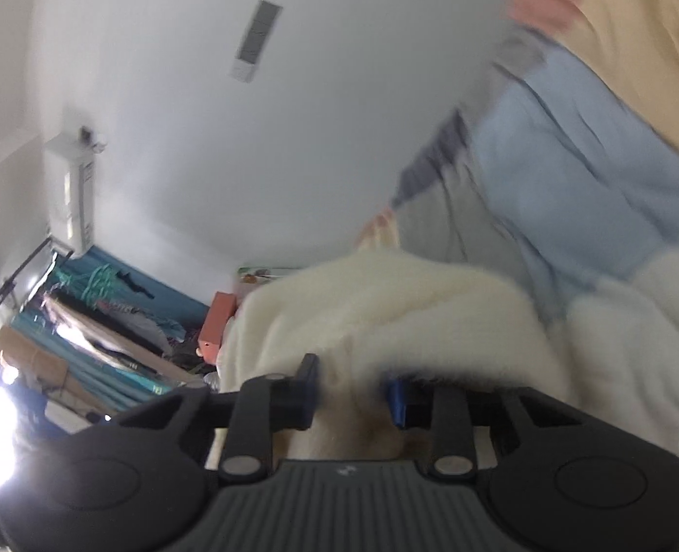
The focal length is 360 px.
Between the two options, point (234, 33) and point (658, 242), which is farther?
point (234, 33)

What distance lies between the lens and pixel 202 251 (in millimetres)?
2005

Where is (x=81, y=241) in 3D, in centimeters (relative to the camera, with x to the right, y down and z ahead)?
(-166.1, -21.7, 191.3)

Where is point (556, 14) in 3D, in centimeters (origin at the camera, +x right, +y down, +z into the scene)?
(23.1, -28.2, 26.3)

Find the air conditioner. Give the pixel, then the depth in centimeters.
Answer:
(72, 192), 159.5 centimeters

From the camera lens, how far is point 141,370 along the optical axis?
160.8 cm

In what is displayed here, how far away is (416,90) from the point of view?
1.27 metres

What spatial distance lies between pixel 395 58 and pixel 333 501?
1.45 m

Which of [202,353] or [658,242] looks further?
[202,353]

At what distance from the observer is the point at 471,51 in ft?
3.68

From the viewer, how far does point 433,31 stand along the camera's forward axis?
1.10m

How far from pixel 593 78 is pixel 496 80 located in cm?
17.9

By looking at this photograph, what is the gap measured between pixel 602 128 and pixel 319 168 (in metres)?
1.45

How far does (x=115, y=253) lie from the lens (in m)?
2.12

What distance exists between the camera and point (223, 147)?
5.058ft

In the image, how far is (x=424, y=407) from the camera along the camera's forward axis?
0.09 meters

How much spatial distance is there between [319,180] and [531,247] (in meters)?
1.46
